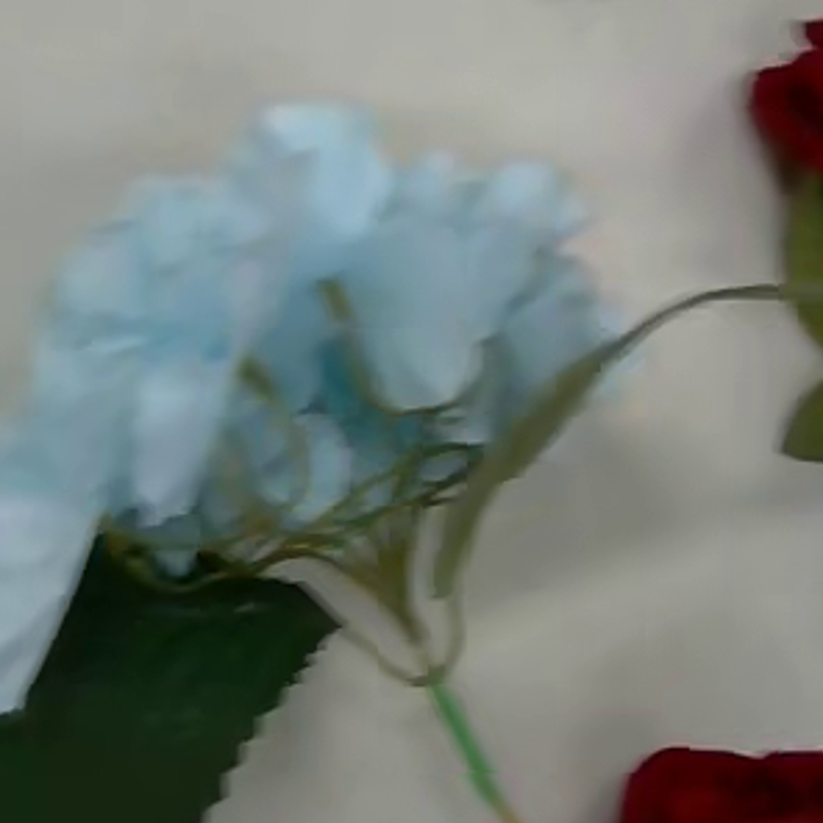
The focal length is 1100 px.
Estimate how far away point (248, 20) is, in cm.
29.9
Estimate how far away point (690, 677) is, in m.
0.301
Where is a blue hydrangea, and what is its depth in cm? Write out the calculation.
Pixel: (312, 326)
Opposite edges: (137, 189), (312, 537)
Span in pixels = sqrt((312 - 137)^2 + (537 - 189)^2) = 390 px
True span ≈ 7.8 cm
Distance = focal length * true span / span in pixels = 1100 * 7.8 / 390 = 22.0 cm
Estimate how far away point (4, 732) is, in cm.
20.4
